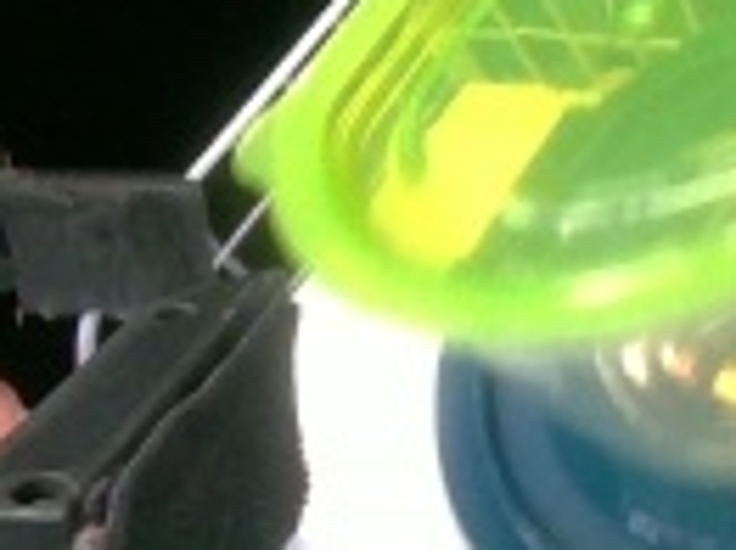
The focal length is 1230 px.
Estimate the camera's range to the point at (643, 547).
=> 17.4 cm
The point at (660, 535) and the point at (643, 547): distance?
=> 0.3 cm
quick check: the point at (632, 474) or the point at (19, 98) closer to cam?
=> the point at (632, 474)
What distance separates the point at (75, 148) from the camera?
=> 125.1 cm
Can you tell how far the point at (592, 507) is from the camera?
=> 18.4 cm
